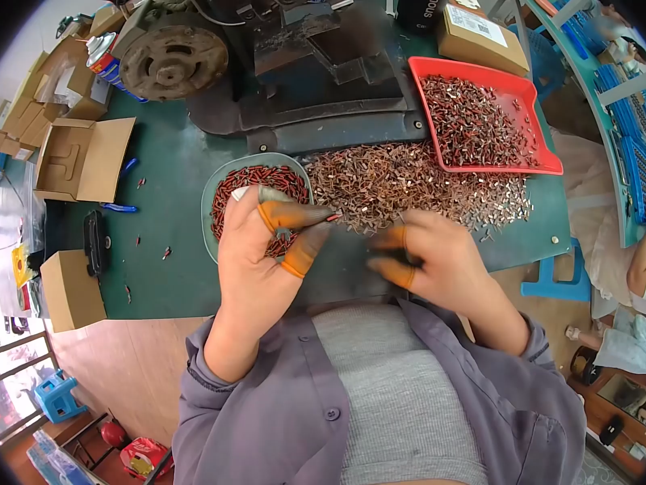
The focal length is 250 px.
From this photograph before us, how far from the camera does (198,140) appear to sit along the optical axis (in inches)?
11.55

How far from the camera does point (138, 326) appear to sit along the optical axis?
1.054 meters

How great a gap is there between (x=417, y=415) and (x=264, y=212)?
0.185 metres

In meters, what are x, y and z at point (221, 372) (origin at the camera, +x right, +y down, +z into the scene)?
(-0.106, 0.133, 0.218)

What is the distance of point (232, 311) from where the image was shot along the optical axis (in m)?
0.181

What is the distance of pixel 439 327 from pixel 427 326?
1.3cm

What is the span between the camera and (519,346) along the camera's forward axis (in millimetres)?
210

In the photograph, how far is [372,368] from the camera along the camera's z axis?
19.6 cm

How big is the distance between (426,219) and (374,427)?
17.8 centimetres

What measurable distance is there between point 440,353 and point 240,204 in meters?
0.209

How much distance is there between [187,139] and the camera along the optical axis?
29.3 centimetres

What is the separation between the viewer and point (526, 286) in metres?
0.955

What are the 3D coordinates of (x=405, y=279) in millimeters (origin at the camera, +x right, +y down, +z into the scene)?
(75, 33, 216)

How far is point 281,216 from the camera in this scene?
6.55 inches

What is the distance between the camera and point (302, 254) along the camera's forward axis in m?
0.182

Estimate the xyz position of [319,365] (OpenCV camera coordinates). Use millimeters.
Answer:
(-4, 117, 216)

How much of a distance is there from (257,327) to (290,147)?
0.199 metres
